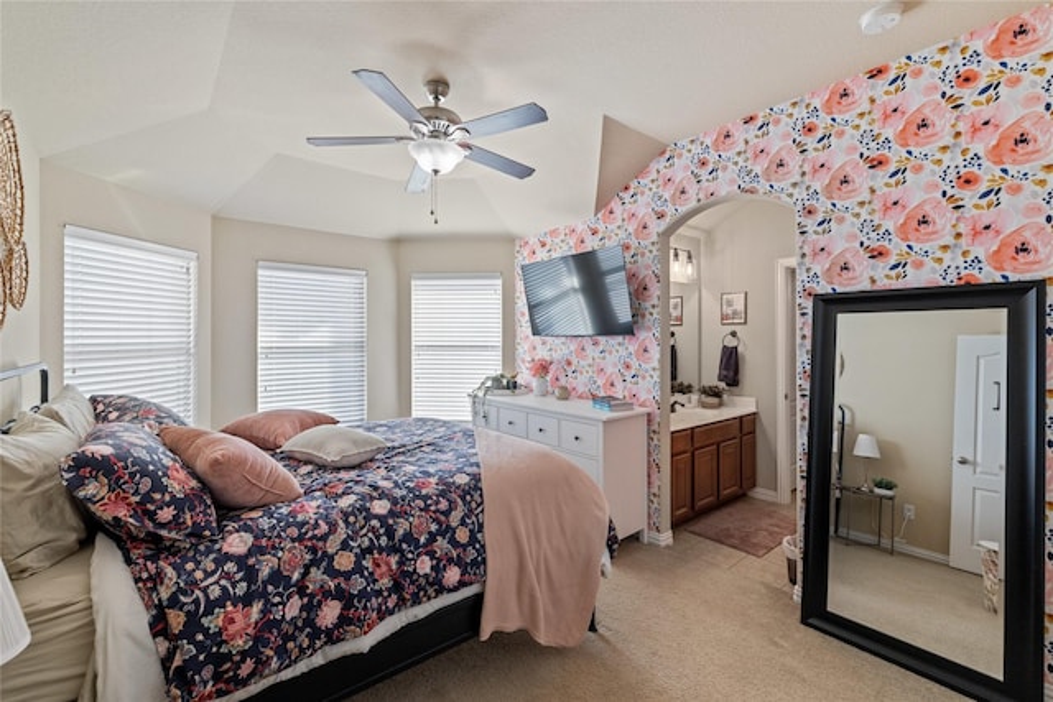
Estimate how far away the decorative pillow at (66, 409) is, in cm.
188.7
